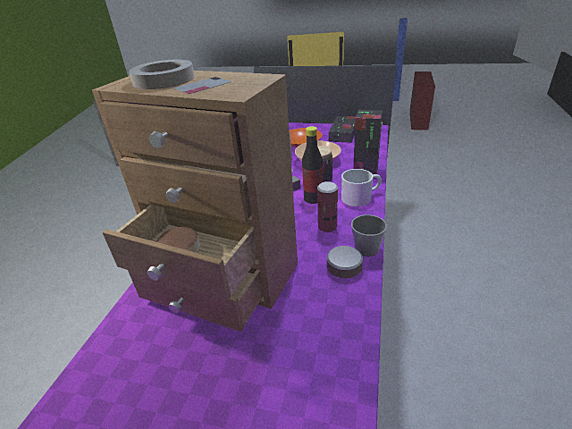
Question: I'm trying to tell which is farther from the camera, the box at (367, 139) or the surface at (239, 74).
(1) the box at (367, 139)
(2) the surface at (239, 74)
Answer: (1) the box at (367, 139)

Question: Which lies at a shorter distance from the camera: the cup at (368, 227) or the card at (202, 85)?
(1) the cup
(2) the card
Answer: (2) the card

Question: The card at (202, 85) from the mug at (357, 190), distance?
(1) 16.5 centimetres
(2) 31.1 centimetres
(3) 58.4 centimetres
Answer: (3) 58.4 centimetres

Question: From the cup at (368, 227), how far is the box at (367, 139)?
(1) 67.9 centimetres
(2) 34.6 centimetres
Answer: (2) 34.6 centimetres

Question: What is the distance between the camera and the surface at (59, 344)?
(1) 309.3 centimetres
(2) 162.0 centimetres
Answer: (2) 162.0 centimetres

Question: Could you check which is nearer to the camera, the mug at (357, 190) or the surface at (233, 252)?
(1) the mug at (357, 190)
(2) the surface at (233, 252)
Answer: (2) the surface at (233, 252)

